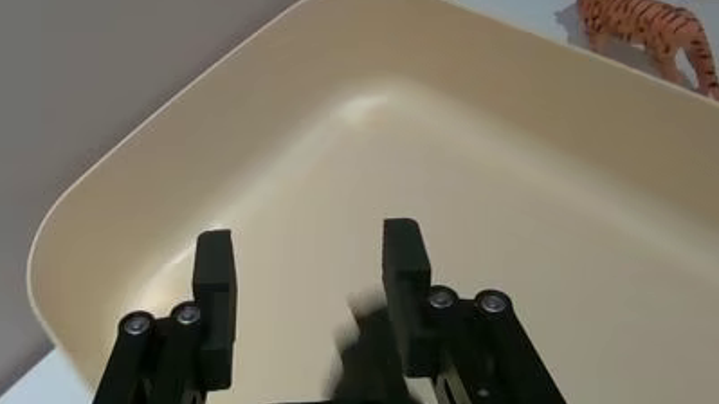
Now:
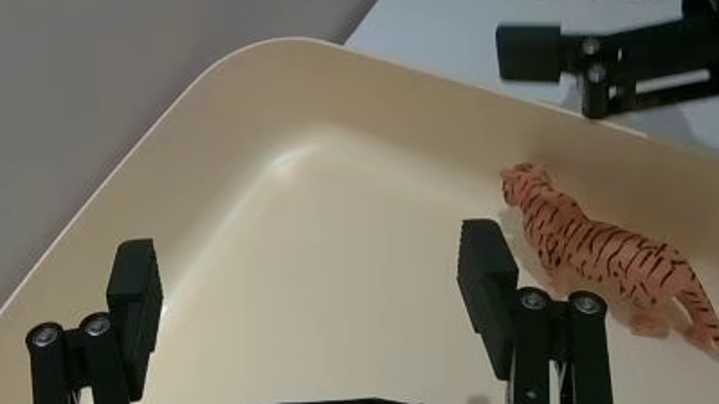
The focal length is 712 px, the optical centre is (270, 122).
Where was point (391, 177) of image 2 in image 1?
[460, 138]
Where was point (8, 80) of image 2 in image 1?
out of view
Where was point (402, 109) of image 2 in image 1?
[486, 67]
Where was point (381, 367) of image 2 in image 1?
hidden
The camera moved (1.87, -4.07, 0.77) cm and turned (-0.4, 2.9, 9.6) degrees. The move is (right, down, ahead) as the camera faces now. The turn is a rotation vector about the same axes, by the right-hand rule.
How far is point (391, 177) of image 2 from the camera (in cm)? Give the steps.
In image 1: (460, 138)
Lens distortion: small
Corrected for the turn = (460, 138) rotated by (0.4, -2.9, -9.6) degrees = (422, 104)
Shift in y = 104 - 177 = -73 px
Pixels from centre = 104 - 122 = -18 px
Depth = (focal length * move down - pixels from centre * move ahead) / shift = (712 * (-4.07) - (-18) * 0.77) / (-73) = (-2897.84 - (-13.86)) / (-73) = -2883.98 / (-73) = 39.5 cm
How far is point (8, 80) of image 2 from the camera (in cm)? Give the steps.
In image 1: out of view, so can't triangulate
Depth ~ 28.9 cm
